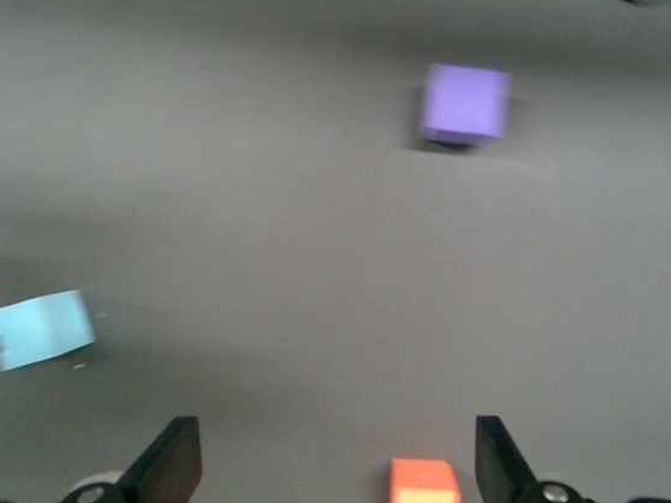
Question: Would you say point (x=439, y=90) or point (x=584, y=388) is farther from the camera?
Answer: point (x=584, y=388)

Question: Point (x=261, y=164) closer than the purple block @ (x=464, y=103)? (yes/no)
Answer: no

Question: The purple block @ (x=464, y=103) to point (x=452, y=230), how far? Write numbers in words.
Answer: thirteen centimetres

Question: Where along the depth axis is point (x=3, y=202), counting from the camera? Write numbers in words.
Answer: fifty-four centimetres

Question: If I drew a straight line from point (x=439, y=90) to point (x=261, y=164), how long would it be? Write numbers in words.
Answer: twenty centimetres

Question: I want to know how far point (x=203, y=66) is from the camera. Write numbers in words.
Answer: fifty-one centimetres

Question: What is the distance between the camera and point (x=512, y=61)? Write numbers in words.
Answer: forty-nine centimetres

